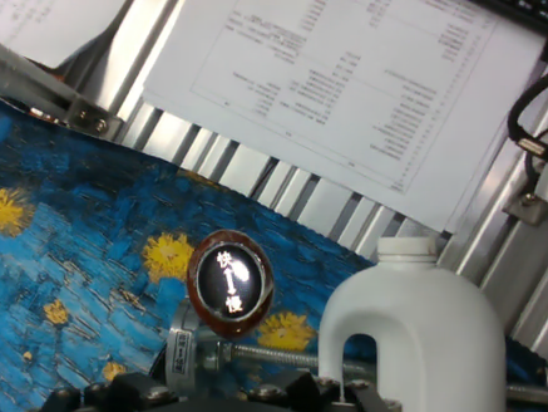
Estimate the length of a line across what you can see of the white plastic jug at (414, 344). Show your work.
Physical size ≈ 12.1 cm
Opposite edges: (319, 344), (504, 344)
Size in the image = 504 - 319 = 185 px
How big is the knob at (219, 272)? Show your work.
Physical size ≈ 4.3 cm
Opposite edges: (196, 249), (263, 315)
Size in the image = sqrt((263 - 196)^2 + (315 - 249)^2) = 94 px
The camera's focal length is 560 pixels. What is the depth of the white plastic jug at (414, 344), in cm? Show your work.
Distance = focal length * physical size / size in the image = 560 * 12.1 / 185 = 36.6 cm
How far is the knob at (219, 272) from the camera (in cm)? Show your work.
Distance = focal length * physical size / size in the image = 560 * 4.3 / 94 = 25.6 cm
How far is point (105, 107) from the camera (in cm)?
53.7
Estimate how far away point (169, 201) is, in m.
0.520
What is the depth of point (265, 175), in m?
0.510
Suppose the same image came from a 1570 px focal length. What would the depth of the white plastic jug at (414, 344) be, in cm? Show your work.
Distance = focal length * physical size / size in the image = 1570 * 12.1 / 185 = 102.7 cm
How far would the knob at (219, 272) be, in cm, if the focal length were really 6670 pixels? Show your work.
Distance = focal length * physical size / size in the image = 6670 * 4.3 / 94 = 305.1 cm
